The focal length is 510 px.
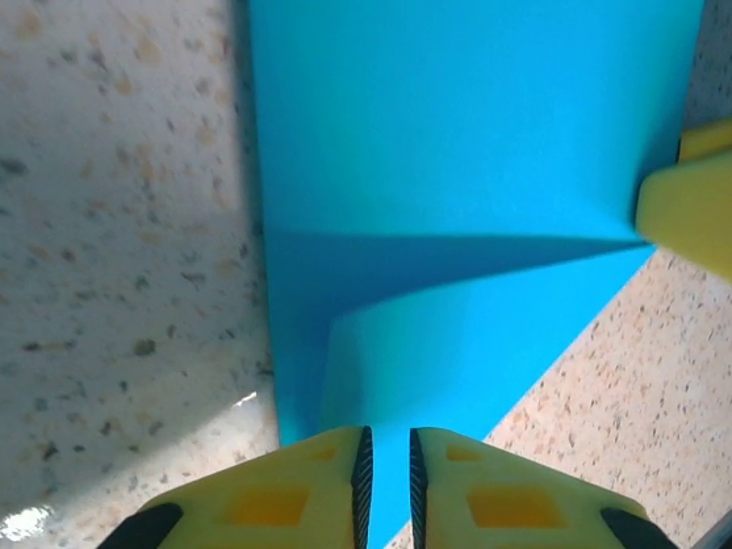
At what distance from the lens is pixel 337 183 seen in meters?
0.098

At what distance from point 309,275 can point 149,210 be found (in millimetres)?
31

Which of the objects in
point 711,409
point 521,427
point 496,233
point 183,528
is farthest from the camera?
point 711,409

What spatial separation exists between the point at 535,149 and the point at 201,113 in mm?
68

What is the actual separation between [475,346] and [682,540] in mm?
208

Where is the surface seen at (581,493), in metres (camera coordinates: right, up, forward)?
(0.028, -0.029, 0.066)

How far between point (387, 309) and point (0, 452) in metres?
0.073

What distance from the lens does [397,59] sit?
9.4 centimetres

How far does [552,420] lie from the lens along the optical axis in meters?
0.165

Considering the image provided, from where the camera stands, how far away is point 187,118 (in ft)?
0.296

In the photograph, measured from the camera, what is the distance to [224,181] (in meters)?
0.096

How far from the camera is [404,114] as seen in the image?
0.098m

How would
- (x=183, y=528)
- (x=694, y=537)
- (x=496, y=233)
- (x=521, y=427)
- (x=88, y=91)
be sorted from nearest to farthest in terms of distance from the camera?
(x=183, y=528)
(x=88, y=91)
(x=496, y=233)
(x=521, y=427)
(x=694, y=537)

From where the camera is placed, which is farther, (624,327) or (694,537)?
(694,537)

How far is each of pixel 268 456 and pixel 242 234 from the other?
0.139 feet

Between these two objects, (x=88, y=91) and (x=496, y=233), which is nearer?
(x=88, y=91)

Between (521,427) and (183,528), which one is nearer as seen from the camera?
(183,528)

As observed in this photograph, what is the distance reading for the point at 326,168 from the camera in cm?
9.7

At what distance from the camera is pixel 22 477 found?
3.54 inches

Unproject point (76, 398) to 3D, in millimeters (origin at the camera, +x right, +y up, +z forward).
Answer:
(-51, -22, 91)

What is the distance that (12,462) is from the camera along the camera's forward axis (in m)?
0.089

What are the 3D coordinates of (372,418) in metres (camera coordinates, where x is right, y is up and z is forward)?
(0.002, -0.032, 0.116)
